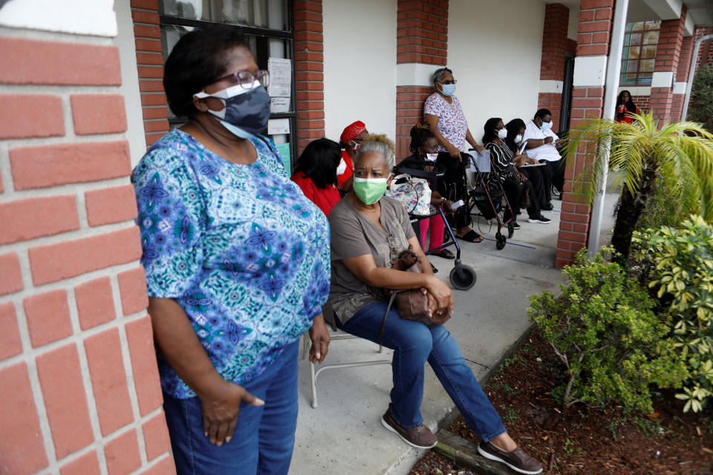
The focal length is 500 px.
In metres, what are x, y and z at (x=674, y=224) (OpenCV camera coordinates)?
(2.39, -0.10, 3.77)

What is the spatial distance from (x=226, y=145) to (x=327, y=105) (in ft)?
13.7

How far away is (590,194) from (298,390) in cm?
274

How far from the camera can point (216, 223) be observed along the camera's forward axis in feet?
3.95

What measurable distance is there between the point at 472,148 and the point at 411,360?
18.2 feet

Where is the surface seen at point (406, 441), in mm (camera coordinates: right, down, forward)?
(249, 1013, 2494)

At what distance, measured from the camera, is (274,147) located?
1.78m

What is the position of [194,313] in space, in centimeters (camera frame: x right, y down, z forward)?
(-40, 19, 125)

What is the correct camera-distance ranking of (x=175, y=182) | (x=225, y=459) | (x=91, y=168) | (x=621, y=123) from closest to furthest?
(x=91, y=168), (x=175, y=182), (x=225, y=459), (x=621, y=123)

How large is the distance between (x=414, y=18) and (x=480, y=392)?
5006mm

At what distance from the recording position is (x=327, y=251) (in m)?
1.60

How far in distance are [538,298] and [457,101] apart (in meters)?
4.20

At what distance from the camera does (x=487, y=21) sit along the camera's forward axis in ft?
26.5

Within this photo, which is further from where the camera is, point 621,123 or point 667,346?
point 621,123

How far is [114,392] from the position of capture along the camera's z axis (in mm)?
1004

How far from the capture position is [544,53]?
10289mm

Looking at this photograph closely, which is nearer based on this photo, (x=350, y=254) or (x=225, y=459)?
(x=225, y=459)

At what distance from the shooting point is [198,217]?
1188mm

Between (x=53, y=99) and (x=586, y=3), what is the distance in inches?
194

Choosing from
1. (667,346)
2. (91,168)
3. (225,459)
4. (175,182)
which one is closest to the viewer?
(91,168)

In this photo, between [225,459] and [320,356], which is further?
[320,356]

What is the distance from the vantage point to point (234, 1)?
4418 millimetres

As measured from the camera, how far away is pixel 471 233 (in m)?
6.15
